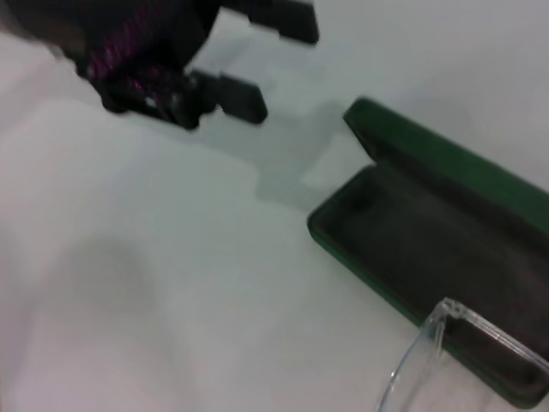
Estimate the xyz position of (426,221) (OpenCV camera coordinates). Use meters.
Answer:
(0.086, 0.008, 0.305)

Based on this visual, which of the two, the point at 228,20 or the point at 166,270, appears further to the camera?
the point at 228,20

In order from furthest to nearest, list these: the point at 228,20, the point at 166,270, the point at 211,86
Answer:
the point at 228,20
the point at 166,270
the point at 211,86

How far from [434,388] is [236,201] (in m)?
0.170

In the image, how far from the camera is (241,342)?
0.975ft

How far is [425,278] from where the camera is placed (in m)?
0.287

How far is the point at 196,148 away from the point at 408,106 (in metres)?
0.158

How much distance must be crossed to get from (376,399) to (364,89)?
0.223 m

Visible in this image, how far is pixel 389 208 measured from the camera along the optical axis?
31.6 cm

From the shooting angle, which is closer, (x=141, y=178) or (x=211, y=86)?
(x=211, y=86)

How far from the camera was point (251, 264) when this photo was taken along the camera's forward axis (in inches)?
12.75

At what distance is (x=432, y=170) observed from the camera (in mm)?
249

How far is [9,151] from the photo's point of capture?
44.2 centimetres

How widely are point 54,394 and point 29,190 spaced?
169mm

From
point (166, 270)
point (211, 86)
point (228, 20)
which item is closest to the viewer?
point (211, 86)

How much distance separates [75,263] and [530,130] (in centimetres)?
31.2

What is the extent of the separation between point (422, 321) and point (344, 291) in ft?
0.155

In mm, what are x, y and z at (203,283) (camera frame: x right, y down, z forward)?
(-48, 47, 324)

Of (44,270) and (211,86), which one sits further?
(44,270)

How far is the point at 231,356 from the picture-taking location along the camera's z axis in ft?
0.963

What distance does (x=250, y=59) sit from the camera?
1.424 ft

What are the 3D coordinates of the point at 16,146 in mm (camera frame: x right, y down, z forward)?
(-222, -52, 443)

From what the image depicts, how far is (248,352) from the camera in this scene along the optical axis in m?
0.293
